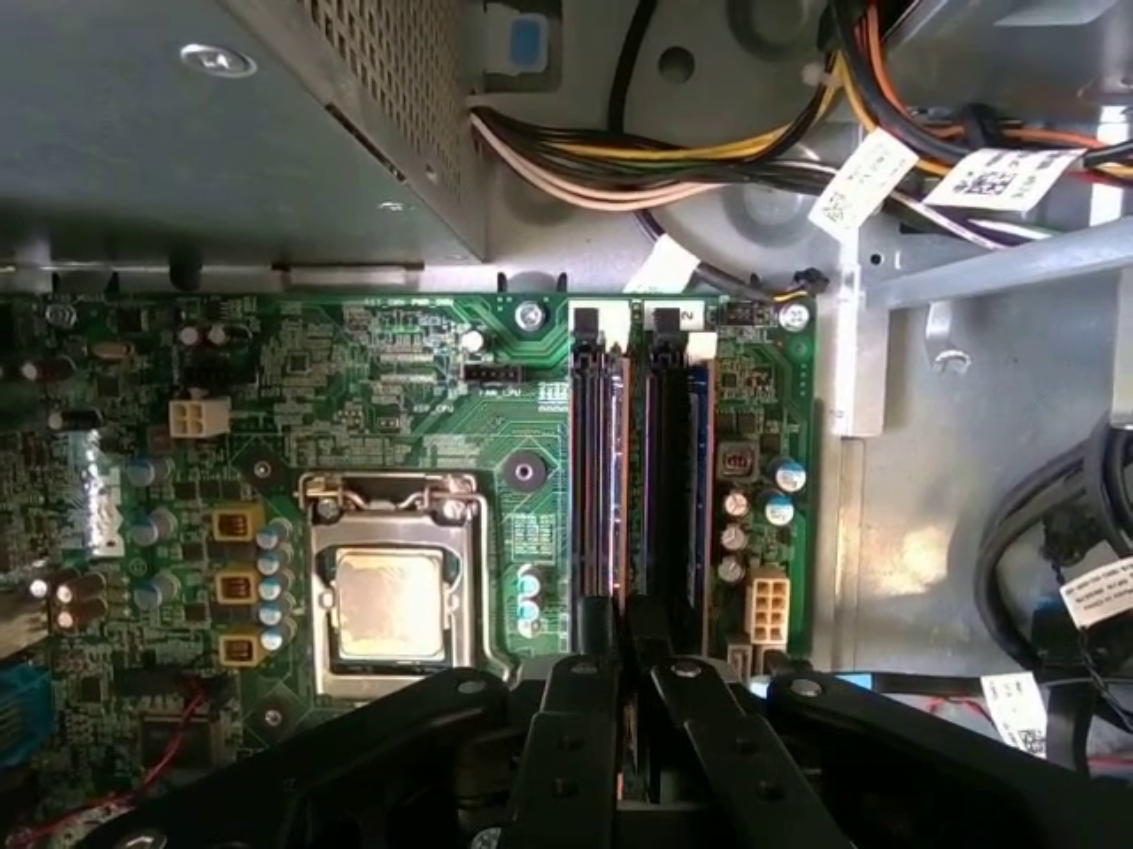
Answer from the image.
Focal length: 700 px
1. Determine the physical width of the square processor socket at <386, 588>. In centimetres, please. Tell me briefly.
To grasp the square processor socket at <386, 588>, the gripper must open about 3.0 cm.
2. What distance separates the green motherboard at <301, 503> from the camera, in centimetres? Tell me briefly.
Relative to the camera, the green motherboard at <301, 503> sits at a depth of 19.5 cm.
